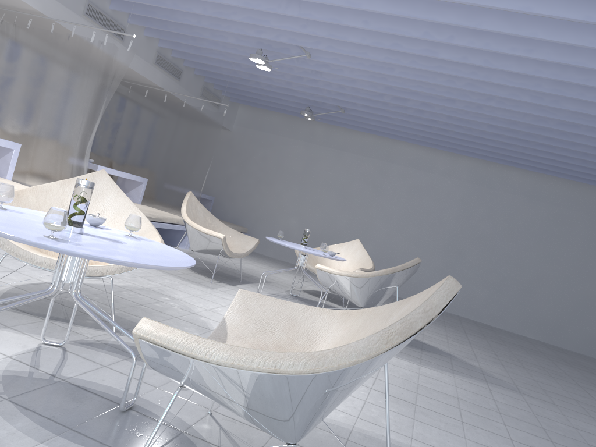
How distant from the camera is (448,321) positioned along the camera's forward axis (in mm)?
7099

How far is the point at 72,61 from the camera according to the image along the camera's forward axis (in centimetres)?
478

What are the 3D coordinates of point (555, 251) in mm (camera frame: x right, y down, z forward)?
(4006, 439, 8029)

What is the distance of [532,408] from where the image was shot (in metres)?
3.46

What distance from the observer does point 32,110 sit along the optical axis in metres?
4.89

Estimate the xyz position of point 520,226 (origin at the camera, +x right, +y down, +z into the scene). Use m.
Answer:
(3.53, 0.05, 8.18)

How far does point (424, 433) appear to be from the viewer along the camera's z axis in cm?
238

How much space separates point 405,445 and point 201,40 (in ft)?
17.5

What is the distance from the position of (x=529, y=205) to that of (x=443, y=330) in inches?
128

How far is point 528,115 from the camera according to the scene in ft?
18.1

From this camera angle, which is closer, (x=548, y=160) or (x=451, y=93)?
(x=451, y=93)

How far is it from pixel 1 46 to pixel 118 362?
4270 mm

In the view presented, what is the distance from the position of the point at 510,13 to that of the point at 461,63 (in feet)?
3.56

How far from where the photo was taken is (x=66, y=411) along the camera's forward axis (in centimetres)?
165

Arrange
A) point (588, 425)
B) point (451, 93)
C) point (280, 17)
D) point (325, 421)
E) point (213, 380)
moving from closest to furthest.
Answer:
point (213, 380) → point (325, 421) → point (588, 425) → point (280, 17) → point (451, 93)

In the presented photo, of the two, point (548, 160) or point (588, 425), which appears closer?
point (588, 425)

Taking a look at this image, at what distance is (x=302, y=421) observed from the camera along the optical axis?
129 cm

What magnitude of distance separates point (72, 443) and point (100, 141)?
6.40 meters

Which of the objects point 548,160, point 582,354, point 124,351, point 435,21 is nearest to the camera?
point 124,351

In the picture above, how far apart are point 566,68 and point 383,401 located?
10.3ft

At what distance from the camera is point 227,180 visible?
9.49m

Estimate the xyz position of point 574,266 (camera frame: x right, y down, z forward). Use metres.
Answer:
(4.25, 0.67, 7.95)
